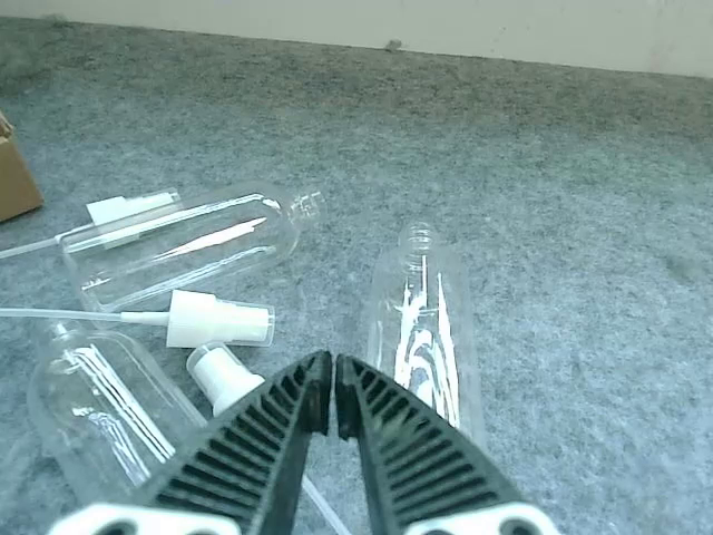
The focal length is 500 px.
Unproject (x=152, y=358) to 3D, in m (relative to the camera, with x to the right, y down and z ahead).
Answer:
(-0.090, 0.037, 0.209)

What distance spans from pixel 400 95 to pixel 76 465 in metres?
0.293

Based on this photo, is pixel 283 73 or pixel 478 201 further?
pixel 283 73

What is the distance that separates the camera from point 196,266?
0.243 m

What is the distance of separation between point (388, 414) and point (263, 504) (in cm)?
3.3

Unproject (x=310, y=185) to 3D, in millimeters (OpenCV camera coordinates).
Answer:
(-34, -48, 289)

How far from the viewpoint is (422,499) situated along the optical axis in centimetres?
8.1

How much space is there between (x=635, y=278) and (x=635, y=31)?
0.774 feet

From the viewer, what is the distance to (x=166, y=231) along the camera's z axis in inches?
10.15

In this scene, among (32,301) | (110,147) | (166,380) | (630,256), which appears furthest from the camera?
(110,147)

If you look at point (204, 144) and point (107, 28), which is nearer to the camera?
point (204, 144)

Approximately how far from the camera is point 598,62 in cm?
40.5

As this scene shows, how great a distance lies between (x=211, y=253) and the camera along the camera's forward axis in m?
0.249

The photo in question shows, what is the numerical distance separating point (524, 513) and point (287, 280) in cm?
18.0

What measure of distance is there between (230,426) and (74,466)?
0.121 m

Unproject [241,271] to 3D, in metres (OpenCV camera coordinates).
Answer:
(-0.062, 0.002, 0.243)

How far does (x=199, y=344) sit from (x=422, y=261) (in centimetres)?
10.8

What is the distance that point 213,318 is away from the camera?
0.201 m

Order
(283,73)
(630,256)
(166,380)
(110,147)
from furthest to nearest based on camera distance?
(283,73), (110,147), (630,256), (166,380)

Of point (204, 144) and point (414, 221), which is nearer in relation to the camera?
point (414, 221)

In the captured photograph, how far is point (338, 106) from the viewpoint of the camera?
345 millimetres

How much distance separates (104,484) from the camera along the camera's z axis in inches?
6.93

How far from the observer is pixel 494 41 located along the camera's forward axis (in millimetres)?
399
